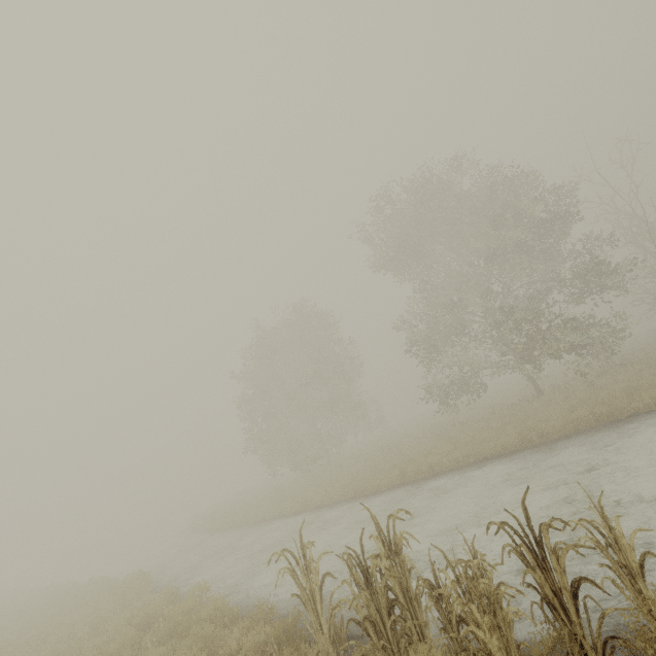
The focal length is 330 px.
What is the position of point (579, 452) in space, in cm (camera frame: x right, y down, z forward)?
(775, 385, 1017)

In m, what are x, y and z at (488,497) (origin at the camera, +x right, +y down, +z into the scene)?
(4.72, 4.99, 9.69)

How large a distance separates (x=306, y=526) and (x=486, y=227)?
17.6 metres

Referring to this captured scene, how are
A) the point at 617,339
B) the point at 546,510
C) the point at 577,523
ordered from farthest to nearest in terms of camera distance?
the point at 617,339 → the point at 546,510 → the point at 577,523

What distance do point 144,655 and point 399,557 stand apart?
21.0 ft

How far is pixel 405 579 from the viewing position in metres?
4.44

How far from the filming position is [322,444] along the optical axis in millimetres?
29314

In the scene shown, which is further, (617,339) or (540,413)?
(617,339)

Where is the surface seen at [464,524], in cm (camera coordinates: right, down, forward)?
(356, 512, 858)

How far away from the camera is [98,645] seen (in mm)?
8842

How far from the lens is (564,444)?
37.2 ft

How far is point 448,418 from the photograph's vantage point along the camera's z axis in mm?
30296

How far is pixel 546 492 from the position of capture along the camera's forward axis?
8523mm

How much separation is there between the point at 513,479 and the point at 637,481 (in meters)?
3.45

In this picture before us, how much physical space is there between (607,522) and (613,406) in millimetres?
10697

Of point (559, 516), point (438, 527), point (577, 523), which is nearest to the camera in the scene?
point (577, 523)

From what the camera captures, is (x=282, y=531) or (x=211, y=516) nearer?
(x=282, y=531)

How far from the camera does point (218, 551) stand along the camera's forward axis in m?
16.6

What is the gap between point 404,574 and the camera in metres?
4.61

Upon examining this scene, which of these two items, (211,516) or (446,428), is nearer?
(446,428)

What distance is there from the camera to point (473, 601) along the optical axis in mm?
3837
